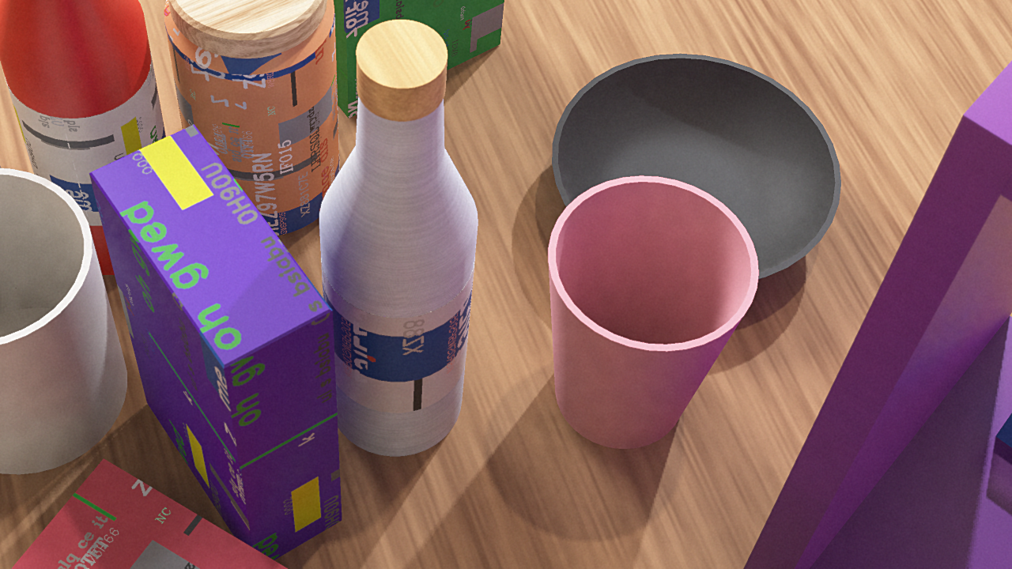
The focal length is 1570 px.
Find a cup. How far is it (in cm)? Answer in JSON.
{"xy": [643, 292], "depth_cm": 70.5}
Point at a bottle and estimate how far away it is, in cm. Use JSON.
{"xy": [398, 251], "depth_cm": 57.0}
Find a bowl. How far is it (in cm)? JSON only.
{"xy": [707, 145], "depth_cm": 79.8}
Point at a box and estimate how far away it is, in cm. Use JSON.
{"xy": [226, 340], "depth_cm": 52.5}
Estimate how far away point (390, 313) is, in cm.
59.6
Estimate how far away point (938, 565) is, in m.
0.664
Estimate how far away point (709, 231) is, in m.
0.659
